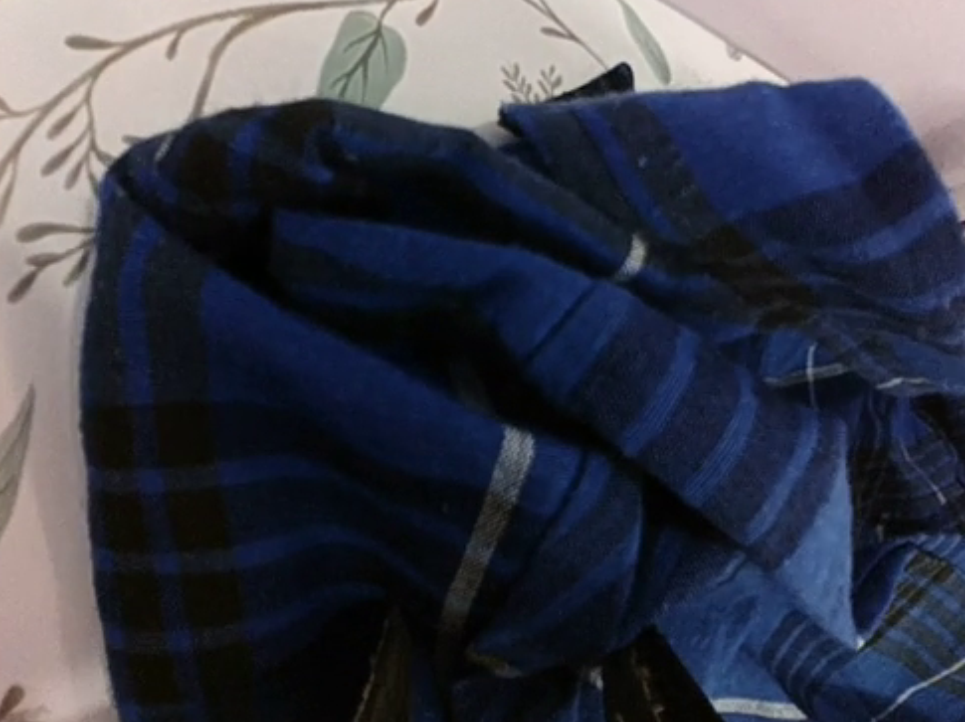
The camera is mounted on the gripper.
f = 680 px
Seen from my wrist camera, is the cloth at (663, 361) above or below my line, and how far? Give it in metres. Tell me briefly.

0.045 metres up.

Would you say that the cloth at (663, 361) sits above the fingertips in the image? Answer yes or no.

Yes.

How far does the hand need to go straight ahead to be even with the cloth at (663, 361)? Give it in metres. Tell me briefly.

Looks like 0.006 metres.

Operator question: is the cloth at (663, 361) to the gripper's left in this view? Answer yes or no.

no

